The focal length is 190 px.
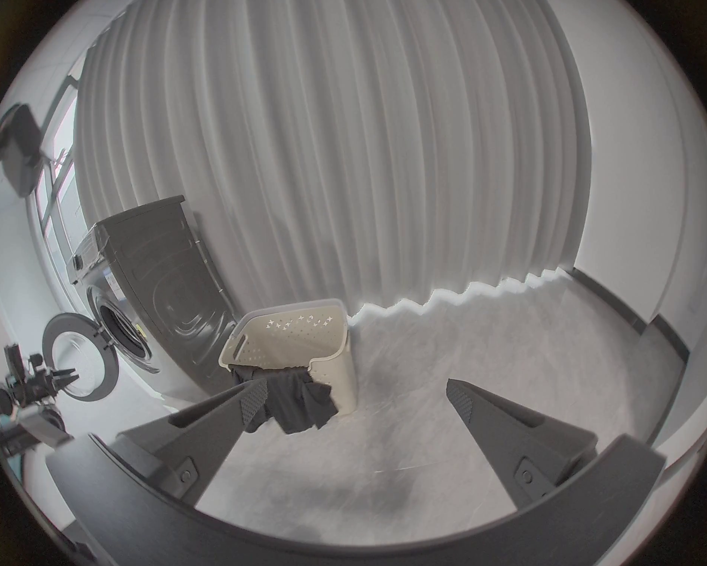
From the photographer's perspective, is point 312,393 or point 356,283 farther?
point 356,283

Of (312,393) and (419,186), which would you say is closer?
(312,393)

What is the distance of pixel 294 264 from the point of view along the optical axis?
976 millimetres

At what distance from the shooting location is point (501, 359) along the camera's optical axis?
2.188 feet

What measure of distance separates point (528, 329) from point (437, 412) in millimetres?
638

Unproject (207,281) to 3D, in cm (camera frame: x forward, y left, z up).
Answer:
(73.1, 64.5, 0.6)

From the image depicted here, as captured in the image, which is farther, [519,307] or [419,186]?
[519,307]

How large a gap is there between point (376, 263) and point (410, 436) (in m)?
0.735

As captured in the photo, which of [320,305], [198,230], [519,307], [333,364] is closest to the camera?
[333,364]

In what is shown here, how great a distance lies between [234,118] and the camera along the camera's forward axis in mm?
597

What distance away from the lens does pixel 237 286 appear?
3.203ft

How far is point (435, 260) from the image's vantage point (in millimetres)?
938

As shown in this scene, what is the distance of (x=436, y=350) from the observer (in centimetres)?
79.5

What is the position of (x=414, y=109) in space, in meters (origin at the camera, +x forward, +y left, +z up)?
(0.571, -0.234, 0.666)

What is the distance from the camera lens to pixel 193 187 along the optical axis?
68.6cm

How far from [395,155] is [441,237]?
0.436 meters

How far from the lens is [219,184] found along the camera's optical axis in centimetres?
75.1

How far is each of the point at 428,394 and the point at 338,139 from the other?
1.039 m

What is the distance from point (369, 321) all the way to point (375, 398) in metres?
0.447

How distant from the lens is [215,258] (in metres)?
0.856

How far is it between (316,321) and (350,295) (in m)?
0.330

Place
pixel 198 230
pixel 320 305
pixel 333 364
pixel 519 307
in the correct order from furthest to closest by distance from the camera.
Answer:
pixel 519 307, pixel 198 230, pixel 320 305, pixel 333 364

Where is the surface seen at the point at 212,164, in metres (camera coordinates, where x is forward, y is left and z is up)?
(0.698, 0.664, 0.561)
